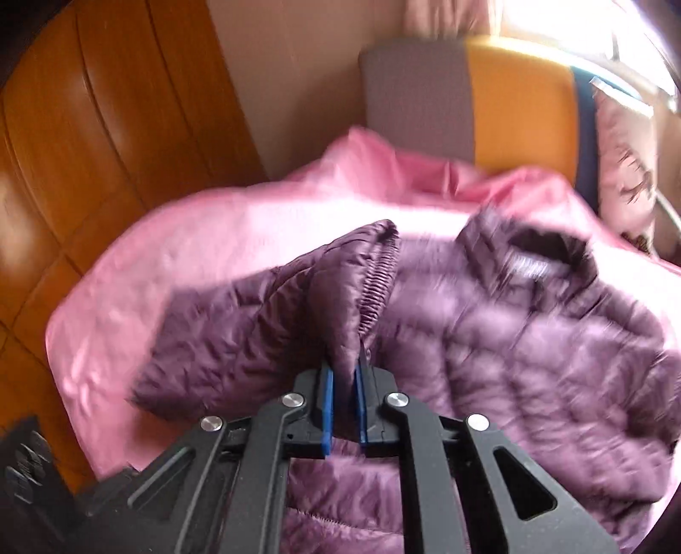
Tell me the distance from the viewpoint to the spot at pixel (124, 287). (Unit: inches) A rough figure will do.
17 in or so.
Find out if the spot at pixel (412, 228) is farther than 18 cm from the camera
Yes
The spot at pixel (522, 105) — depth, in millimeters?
The camera is 528 mm from the spot at pixel (522, 105).
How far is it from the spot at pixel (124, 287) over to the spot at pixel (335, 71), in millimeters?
Somewhere around 1170 mm.
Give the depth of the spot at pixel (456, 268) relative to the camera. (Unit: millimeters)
About 243 mm from the camera.
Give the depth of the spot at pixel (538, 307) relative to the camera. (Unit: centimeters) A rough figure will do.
Approximately 19 cm.
